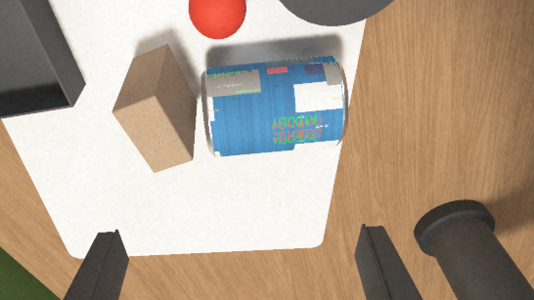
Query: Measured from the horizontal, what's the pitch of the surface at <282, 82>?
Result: About 60°.
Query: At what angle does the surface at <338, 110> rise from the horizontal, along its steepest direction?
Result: About 20°.
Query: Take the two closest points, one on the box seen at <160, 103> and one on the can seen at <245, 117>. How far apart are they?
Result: About 1.0cm.
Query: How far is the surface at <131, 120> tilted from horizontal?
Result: About 0°.
